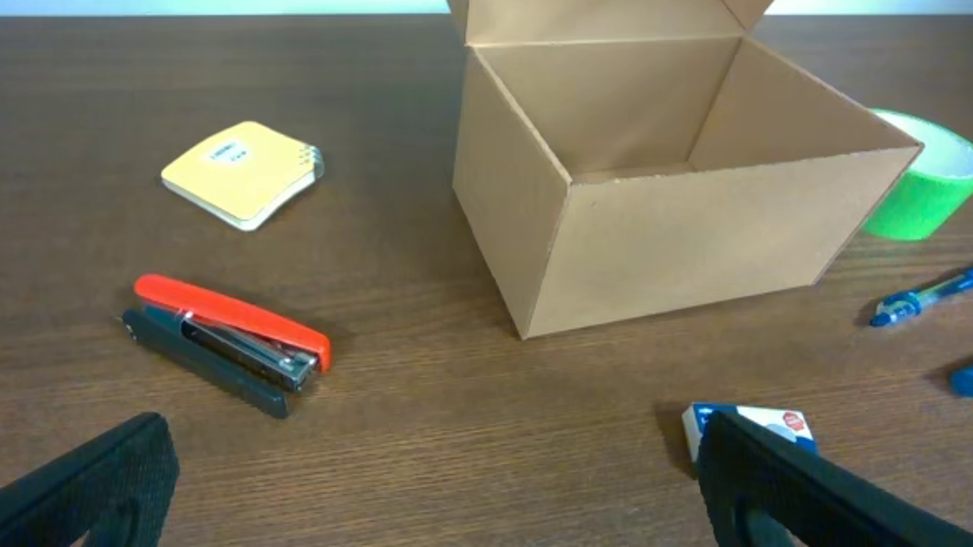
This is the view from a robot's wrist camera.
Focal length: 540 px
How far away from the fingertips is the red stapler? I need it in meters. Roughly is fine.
0.18
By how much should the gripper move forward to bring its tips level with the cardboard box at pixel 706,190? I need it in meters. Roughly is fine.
0.15
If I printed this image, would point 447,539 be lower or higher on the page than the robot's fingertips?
lower
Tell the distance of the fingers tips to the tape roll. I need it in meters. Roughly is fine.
0.40
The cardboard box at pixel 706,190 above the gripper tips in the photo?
yes
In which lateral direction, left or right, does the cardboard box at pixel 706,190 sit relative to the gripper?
right
